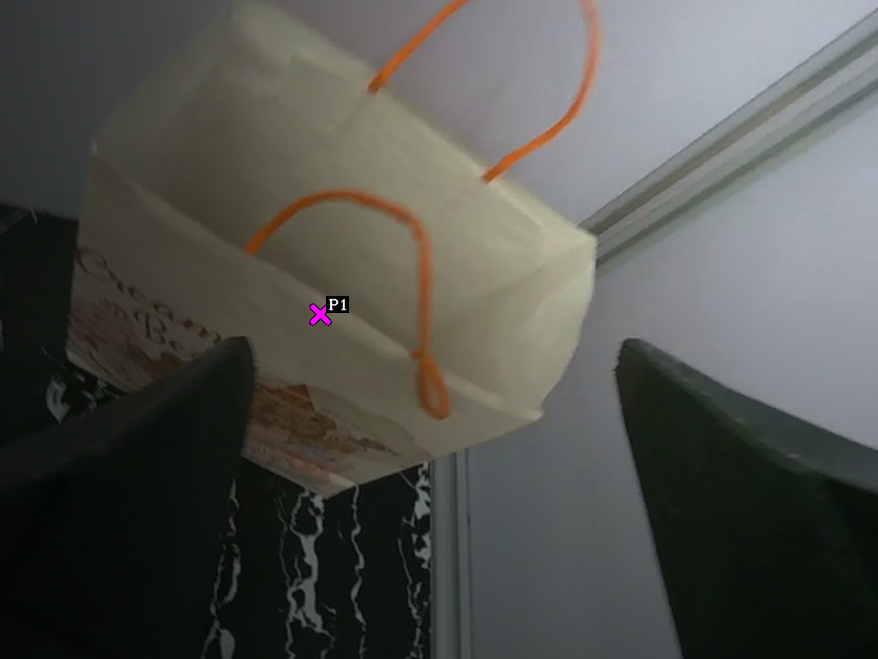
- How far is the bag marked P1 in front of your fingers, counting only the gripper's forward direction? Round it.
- 3 inches.
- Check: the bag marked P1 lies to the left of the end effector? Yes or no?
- Yes.
